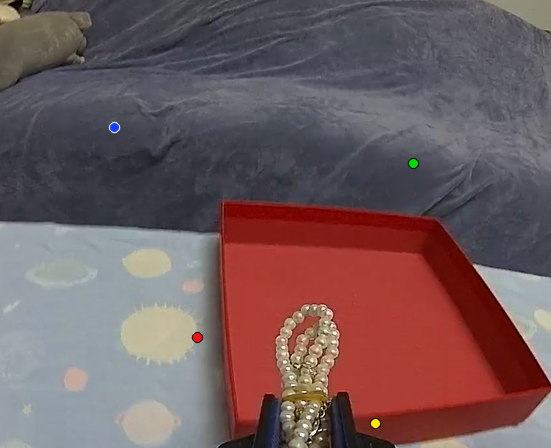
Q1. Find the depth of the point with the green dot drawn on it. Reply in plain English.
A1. 86.8 centimetres.

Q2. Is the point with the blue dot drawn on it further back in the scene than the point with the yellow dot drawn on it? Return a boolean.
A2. True

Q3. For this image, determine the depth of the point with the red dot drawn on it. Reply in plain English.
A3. Roughly 30.7 centimetres.

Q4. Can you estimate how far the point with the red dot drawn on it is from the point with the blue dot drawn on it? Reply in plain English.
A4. They're about 65.9 centimetres apart.

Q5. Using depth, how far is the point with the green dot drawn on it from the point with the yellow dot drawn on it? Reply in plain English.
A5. approx 74.4 centimetres

